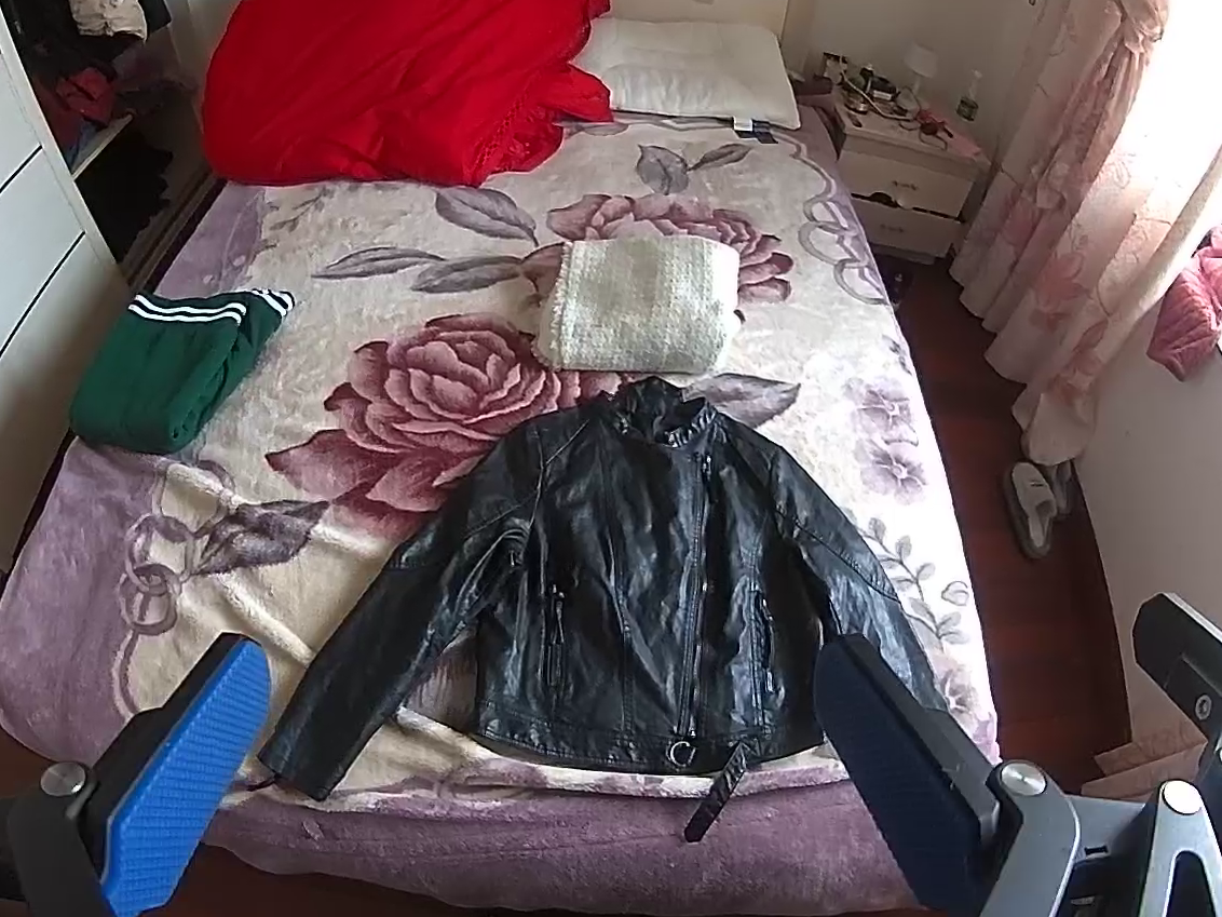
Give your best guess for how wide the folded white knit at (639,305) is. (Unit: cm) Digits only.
29.8
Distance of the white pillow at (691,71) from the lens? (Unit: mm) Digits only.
1484
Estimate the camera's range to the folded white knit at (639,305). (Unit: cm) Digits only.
97.6
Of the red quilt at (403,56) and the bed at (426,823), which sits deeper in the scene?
red quilt
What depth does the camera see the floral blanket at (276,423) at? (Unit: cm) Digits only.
94.2
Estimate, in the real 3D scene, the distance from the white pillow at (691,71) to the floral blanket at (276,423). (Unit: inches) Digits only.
52.3
